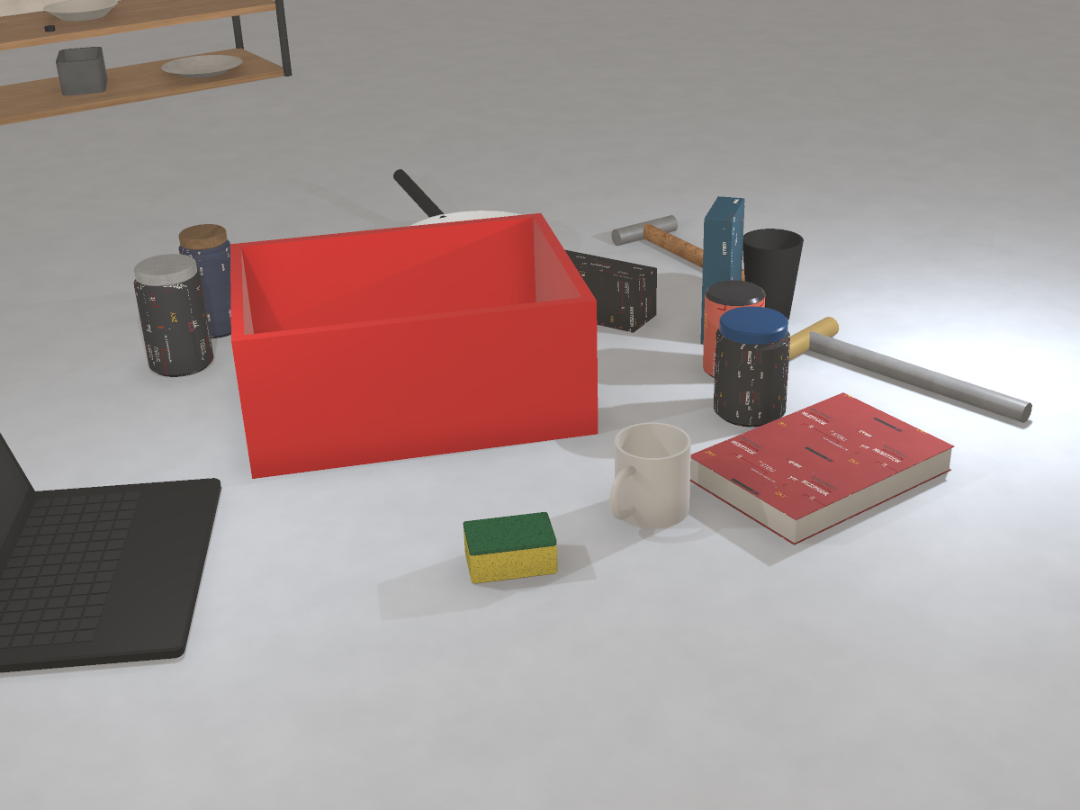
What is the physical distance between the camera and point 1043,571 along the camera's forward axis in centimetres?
129.6

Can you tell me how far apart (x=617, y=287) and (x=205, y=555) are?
2.285 feet

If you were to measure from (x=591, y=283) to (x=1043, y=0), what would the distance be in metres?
2.432

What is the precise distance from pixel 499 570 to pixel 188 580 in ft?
0.997

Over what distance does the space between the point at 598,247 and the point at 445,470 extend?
0.704m

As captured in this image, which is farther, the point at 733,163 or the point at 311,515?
the point at 733,163

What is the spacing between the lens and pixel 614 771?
107.1 centimetres

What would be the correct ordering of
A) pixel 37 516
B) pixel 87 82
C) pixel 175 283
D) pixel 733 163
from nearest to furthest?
1. pixel 37 516
2. pixel 175 283
3. pixel 733 163
4. pixel 87 82

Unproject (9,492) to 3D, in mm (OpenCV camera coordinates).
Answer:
(-559, 92, 1406)

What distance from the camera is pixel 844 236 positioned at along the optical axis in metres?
2.109

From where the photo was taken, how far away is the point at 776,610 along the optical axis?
1.253 meters

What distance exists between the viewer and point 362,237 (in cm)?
169.7

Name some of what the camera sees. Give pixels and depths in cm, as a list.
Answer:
- book (819, 466): 142.4 cm
- hammer (904, 371): 164.0 cm

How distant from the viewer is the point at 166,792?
3.497 feet

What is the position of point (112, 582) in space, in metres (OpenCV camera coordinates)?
(-0.418, 0.174, 1.306)

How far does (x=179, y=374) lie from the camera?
1.727 meters

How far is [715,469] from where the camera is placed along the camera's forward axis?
1426mm

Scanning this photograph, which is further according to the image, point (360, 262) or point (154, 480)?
point (360, 262)
